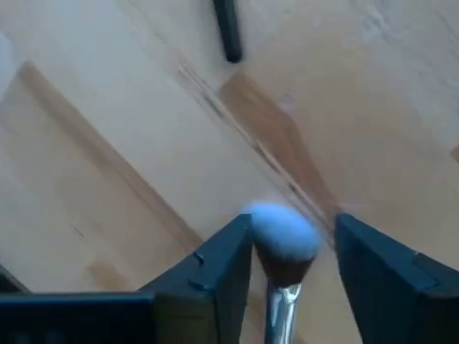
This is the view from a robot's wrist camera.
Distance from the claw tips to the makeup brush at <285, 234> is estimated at 0.7 cm.
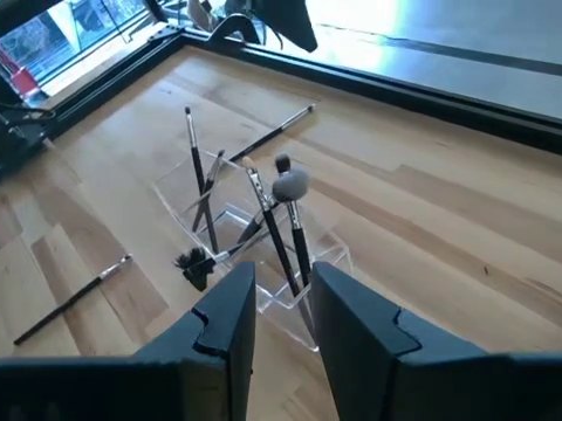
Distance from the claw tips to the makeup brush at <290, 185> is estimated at 13.3 cm.
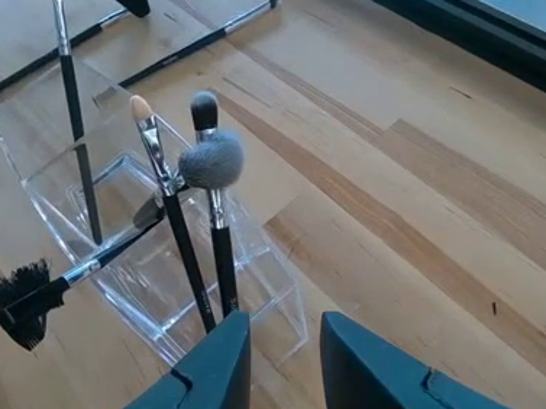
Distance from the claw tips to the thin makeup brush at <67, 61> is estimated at 21.2 cm.
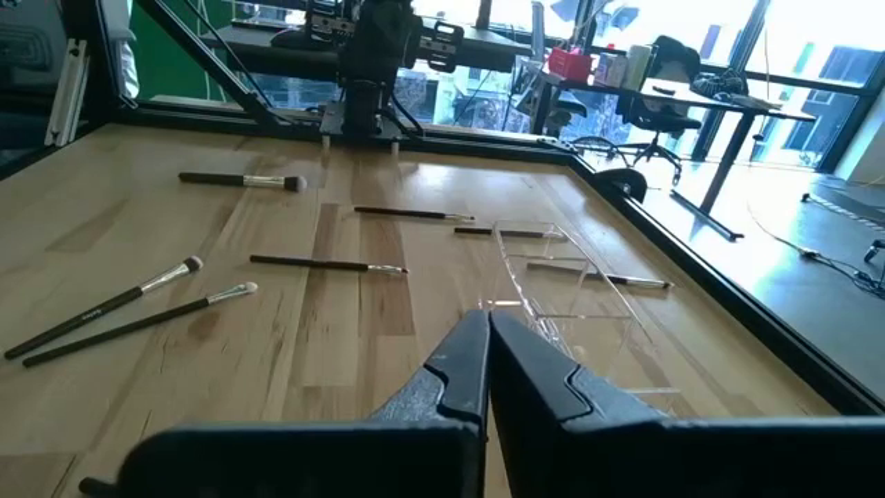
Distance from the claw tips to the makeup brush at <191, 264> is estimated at 35.2 cm.
